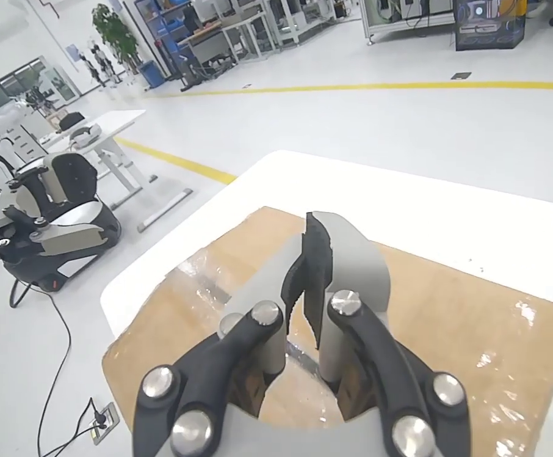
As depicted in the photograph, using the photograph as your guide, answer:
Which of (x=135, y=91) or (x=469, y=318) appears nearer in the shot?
(x=469, y=318)

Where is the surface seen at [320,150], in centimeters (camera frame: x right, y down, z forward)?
(27.7, -52.4, 200.5)

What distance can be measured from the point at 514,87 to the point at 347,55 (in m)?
2.13

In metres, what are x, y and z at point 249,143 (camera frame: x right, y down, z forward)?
(-0.243, -0.699, 2.524)

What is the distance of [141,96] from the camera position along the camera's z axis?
19.064 ft

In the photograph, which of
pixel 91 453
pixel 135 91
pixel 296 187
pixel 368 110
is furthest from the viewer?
pixel 135 91

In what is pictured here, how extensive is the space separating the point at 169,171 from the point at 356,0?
4.69 metres

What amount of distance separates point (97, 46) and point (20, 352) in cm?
612.6

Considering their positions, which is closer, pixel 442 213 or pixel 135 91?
pixel 442 213

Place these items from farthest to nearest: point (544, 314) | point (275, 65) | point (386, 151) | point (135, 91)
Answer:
point (135, 91) → point (275, 65) → point (386, 151) → point (544, 314)

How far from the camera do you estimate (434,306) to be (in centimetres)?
18.9

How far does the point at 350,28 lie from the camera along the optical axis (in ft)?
13.79

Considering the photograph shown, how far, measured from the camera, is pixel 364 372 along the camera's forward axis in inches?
2.86

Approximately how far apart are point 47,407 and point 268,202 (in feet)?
4.81

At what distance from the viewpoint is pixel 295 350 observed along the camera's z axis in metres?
0.21

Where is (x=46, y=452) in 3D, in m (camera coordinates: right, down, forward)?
(-0.922, 0.888, 1.154)

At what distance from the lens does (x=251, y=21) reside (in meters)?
4.56

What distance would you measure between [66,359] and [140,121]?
403.2 centimetres

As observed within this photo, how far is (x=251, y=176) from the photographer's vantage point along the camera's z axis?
80.3 cm

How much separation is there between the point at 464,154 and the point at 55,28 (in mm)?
7334

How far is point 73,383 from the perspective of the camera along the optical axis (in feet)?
4.48

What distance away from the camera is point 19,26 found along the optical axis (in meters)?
5.41

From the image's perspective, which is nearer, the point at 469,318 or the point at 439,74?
the point at 469,318
